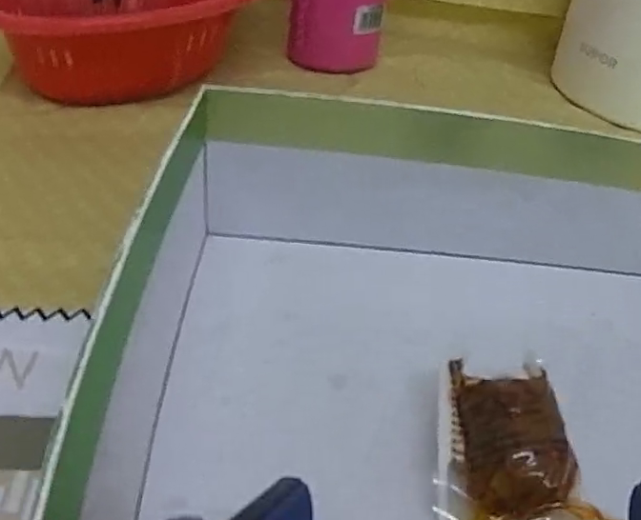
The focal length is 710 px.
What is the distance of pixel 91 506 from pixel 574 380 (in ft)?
0.60

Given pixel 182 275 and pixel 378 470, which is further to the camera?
pixel 182 275

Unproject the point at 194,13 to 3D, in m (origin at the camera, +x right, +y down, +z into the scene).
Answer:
(-0.074, -0.134, 0.371)

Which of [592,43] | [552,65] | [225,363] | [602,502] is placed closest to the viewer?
[602,502]

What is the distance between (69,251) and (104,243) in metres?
0.02

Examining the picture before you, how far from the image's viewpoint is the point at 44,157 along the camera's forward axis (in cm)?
35.7

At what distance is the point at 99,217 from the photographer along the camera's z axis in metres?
0.32

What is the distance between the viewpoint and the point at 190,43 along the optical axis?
15.63 inches

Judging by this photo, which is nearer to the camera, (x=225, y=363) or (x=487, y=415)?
(x=487, y=415)

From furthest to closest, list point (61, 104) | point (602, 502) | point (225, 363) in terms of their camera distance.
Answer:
point (61, 104) → point (225, 363) → point (602, 502)

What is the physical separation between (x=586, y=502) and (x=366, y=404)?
8.1cm

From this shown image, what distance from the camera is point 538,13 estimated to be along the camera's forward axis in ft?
1.70

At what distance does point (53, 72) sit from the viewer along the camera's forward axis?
0.39m

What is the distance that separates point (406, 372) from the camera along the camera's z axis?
0.25 m

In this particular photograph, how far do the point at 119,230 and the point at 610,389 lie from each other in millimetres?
219

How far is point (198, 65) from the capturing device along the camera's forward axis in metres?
0.42

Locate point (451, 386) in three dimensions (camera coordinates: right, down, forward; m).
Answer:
(0.044, 0.043, 0.237)

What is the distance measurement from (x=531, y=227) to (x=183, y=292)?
0.477ft

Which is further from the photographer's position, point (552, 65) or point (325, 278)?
point (552, 65)

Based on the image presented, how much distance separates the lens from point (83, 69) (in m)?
0.38

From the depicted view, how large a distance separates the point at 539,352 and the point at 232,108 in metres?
0.15

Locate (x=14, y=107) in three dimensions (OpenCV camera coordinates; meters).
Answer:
(-0.191, -0.094, 0.402)

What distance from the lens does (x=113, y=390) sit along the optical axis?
0.584ft
